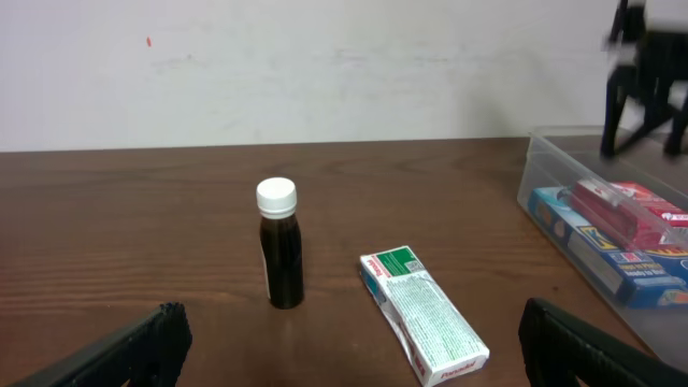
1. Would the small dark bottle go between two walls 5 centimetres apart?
yes
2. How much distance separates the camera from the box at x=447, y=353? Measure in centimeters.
24.1
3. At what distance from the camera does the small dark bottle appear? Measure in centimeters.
25.7
